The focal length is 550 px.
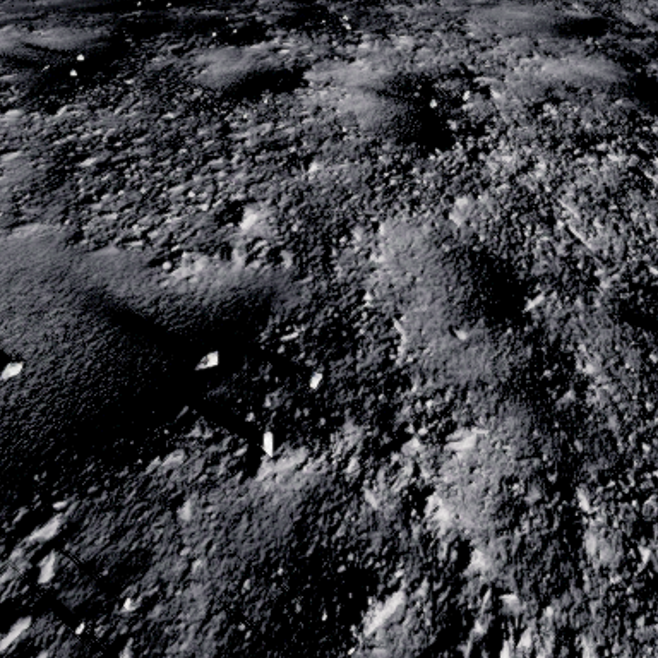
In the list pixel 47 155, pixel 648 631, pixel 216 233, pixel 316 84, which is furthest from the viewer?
pixel 316 84

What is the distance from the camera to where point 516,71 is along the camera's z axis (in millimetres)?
4110

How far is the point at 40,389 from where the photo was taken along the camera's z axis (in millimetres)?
1593

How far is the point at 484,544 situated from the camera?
1573 mm

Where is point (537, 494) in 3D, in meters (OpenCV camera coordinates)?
(0.57, 0.44, 1.70)

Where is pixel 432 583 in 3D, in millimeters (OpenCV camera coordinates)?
(238, 600, 1479)

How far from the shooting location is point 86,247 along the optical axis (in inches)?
79.6

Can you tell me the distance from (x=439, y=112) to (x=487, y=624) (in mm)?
2791

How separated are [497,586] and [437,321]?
0.88 metres

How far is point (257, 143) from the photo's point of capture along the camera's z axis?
275 cm

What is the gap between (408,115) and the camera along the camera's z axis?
323 centimetres

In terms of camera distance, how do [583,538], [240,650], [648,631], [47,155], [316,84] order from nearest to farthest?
[240,650] < [648,631] < [583,538] < [47,155] < [316,84]

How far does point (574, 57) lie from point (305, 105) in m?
2.81

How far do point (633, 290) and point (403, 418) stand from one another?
130 cm

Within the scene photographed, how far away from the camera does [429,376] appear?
1.91 metres

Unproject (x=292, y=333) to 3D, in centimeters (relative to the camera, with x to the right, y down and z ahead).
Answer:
(-14, 0, 192)

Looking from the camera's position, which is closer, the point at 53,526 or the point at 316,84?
the point at 53,526

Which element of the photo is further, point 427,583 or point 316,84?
point 316,84

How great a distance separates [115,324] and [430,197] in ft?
5.26

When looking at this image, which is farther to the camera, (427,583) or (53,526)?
(427,583)

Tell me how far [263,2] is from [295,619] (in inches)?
195

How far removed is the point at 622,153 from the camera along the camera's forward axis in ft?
11.1

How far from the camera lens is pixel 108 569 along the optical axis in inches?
52.6
